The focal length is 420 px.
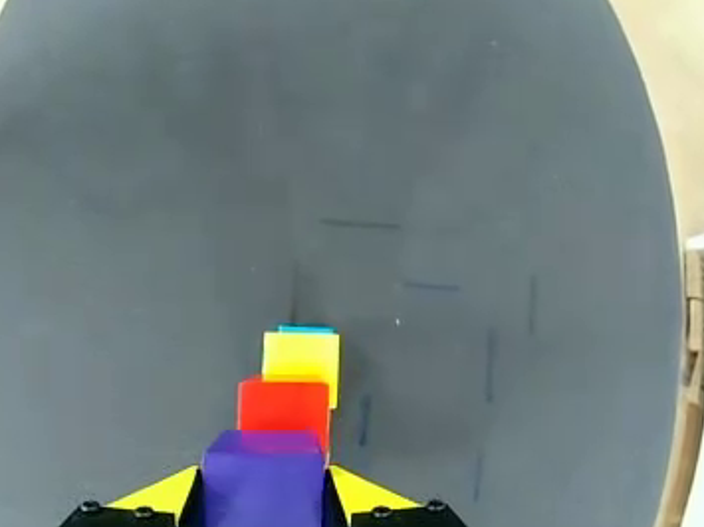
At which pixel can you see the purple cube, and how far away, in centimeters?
(262, 490), 8.7 centimeters

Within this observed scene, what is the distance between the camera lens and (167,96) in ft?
0.883

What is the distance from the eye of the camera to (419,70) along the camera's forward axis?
0.295 meters

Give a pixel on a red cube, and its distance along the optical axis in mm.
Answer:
(282, 405), 128 mm

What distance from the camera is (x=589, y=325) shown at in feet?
0.901

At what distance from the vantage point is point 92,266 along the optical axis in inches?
9.47

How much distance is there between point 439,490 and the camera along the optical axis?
0.241m

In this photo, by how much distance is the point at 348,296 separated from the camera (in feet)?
0.842

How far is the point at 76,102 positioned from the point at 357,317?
271 millimetres

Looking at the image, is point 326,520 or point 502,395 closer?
point 326,520

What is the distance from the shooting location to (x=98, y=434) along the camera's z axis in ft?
0.722

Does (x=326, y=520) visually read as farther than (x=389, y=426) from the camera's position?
No

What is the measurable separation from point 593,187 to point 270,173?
0.251 metres

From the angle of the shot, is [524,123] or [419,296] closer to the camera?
[419,296]

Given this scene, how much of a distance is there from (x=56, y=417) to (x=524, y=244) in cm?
34.5

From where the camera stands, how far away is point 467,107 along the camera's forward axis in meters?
0.293

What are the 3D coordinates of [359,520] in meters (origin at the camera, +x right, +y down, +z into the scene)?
(0.003, 0.051, 0.074)

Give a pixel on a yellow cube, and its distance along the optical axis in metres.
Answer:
(302, 361), 0.160 metres

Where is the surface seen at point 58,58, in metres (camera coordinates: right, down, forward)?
(-0.240, -0.193, 0.268)

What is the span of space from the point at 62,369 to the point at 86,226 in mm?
100
